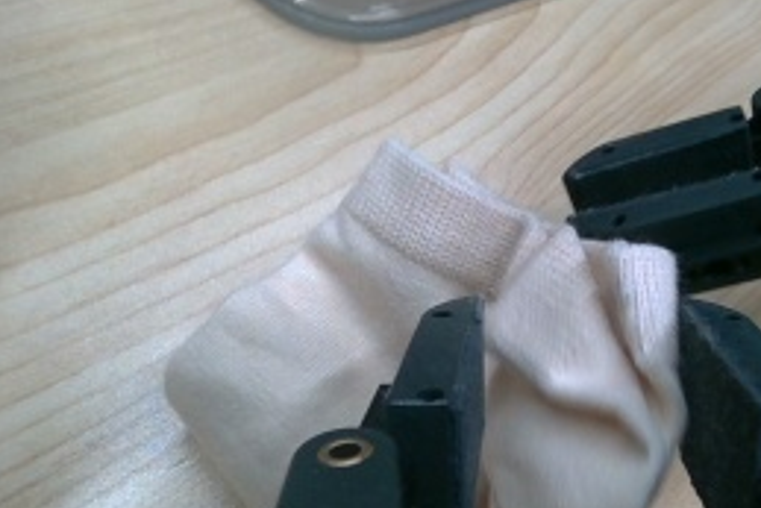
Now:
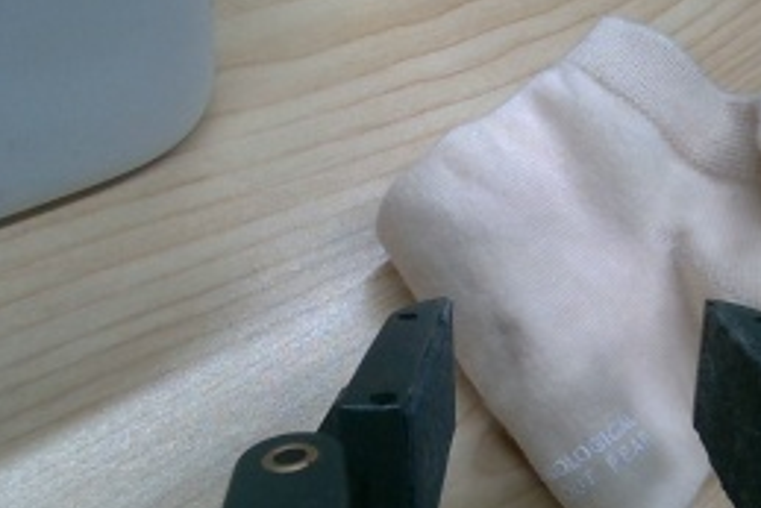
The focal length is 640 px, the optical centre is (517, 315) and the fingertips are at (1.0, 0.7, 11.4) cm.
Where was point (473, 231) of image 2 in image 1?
[262, 403]
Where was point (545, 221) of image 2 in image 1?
[342, 381]
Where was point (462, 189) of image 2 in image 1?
[247, 358]
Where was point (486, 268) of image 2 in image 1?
[281, 442]
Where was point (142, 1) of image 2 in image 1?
out of view
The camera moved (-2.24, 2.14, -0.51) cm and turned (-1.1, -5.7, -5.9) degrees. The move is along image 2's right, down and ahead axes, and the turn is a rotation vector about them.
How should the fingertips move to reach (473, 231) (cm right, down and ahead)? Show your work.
Same point in image 1: (262, 403)
Lens distortion: small
Without the rotation = (262, 403) rotated by (1.1, 5.7, 5.9) degrees = (327, 365)
Shift in x = 327 - 473 = -146 px
Pixels from centre = 327 - 517 = -190 px
Depth = (focal length × move right - pixels from centre × move ahead) / shift = (640 × (-2.24) - (-190) × (-0.51)) / (-146) = (-1433.6 - 96.9) / (-146) = -1530.5 / (-146) = 10.5 cm
Right of the camera = (x - centre x) × depth / focal length = (473 - 517) × 10.5 / 640 = -0.7 cm
Down from the camera = (y - centre y) × depth / focal length = (231 - 315) × 10.5 / 640 = -1.4 cm
From the fingertips = (right, down, depth) - fingertips = (-0.7, -1.4, 10.5) - (1.0, 0.7, 11.4) = (-1.7, -2.1, -0.9) cm
Between the fingers? no
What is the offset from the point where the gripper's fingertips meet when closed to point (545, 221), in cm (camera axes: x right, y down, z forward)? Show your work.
Same point in image 1: (342, 381)
Lens distortion: small
Without the rotation = (342, 381) rotated by (1.1, 5.7, 5.9) degrees = (404, 353)
Shift in x = 404 - 545 = -141 px
Pixels from centre = 404 - 517 = -113 px
Depth = (focal length × move right - pixels from centre × move ahead) / shift = (640 × (-2.24) - (-113) × (-0.51)) / (-141) = (-1433.6 - 57.63) / (-141) = -1491.23 / (-141) = 10.6 cm
Right of the camera = (x - centre x) × depth / focal length = (545 - 517) × 10.6 / 640 = 0.5 cm
Down from the camera = (y - centre y) × depth / focal length = (221 - 315) × 10.6 / 640 = -1.6 cm
From the fingertips = (right, down, depth) - fingertips = (0.5, -1.6, 10.6) - (1.0, 0.7, 11.4) = (-0.5, -2.3, -0.8) cm
Between the fingers? no
